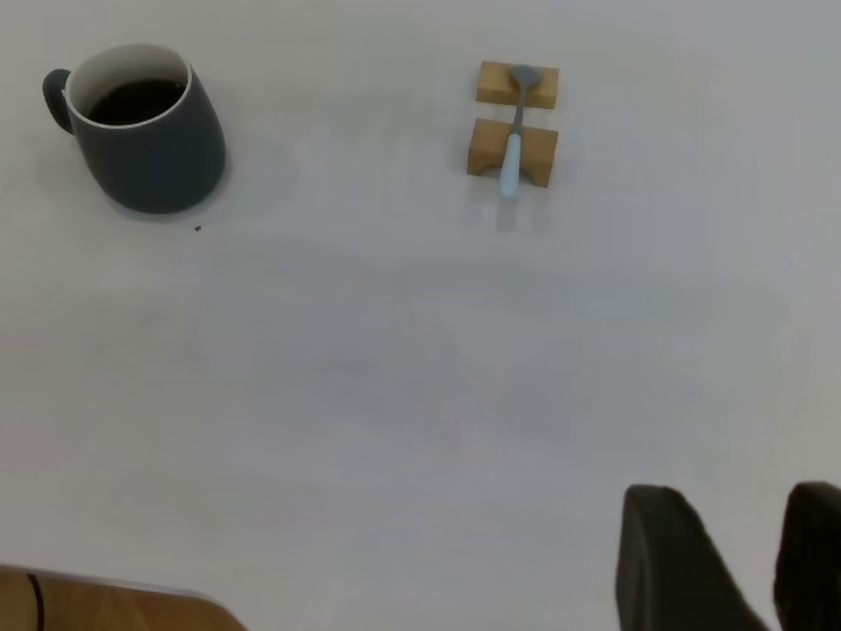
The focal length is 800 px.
If a visual-servo error is the grey cup's pixel position minus the block seen at 497,88's, does the x part of that error point left or right? left
With x set to the block seen at 497,88's center column, would img[:, :x] contain the grey cup's center? yes
